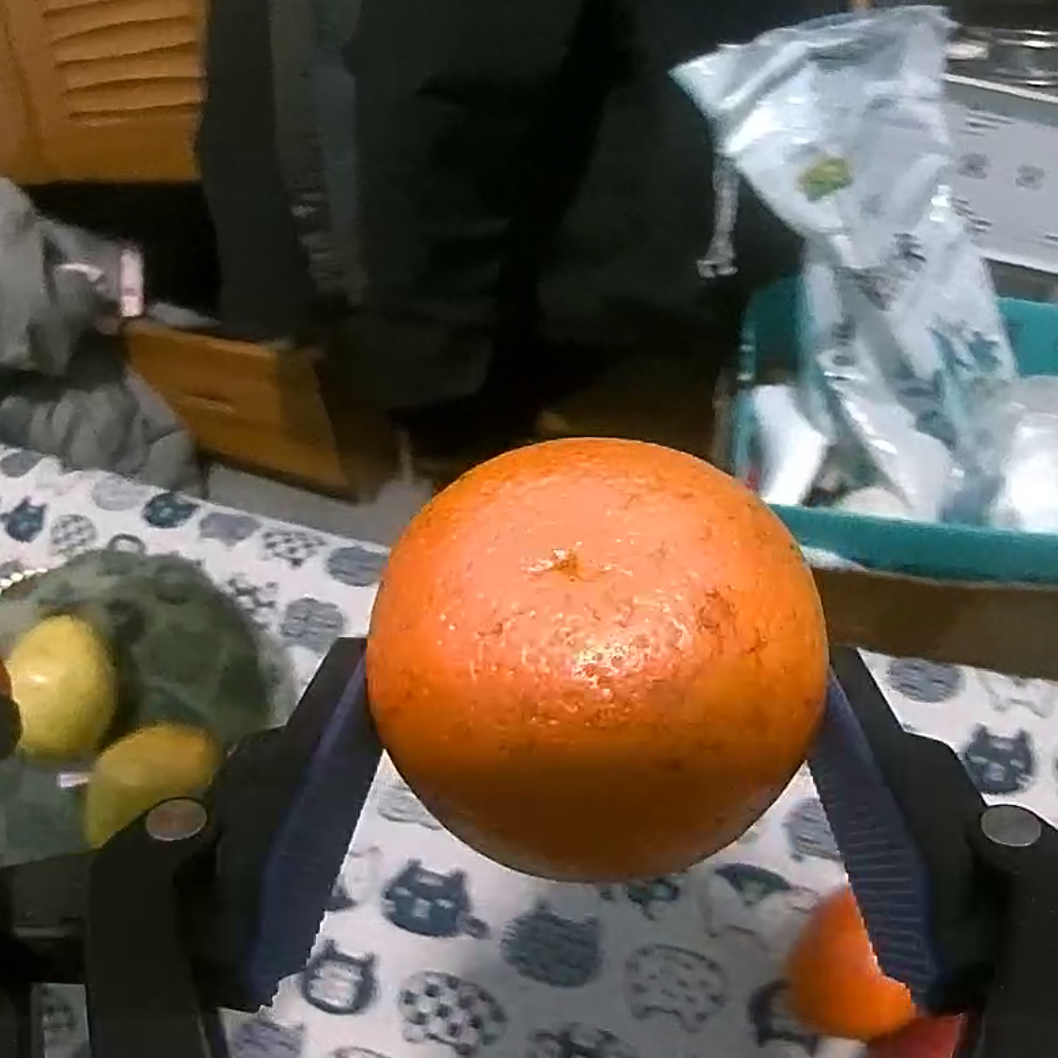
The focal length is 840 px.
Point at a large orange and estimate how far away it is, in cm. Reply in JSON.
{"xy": [594, 663], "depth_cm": 8.6}
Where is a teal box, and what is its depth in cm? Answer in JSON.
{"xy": [1054, 338], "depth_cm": 66.1}
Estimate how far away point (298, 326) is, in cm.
71.1
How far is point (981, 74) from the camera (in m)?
0.68
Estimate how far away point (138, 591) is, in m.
0.45
